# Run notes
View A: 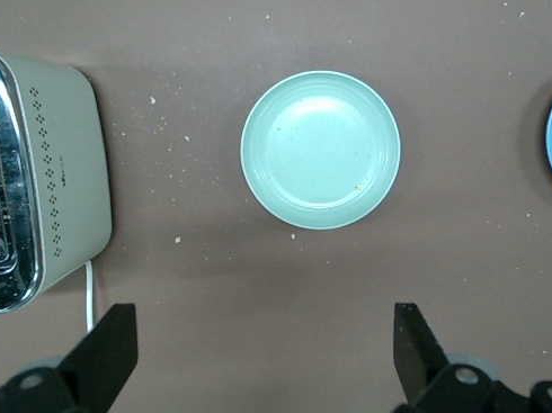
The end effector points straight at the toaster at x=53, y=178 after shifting 8.9 in to the left and 0.4 in up.
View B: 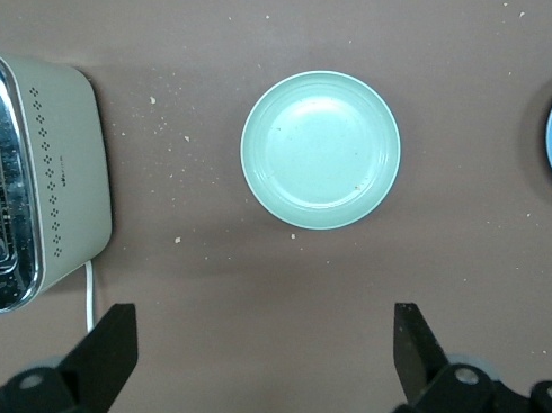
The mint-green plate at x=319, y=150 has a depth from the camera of 22.1 in.
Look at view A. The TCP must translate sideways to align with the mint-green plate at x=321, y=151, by 1.8 in to the right.
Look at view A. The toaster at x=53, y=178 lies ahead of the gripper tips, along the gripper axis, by 10.3 in.
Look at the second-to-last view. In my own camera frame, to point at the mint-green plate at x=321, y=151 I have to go up.
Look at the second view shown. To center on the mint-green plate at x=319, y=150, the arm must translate right.
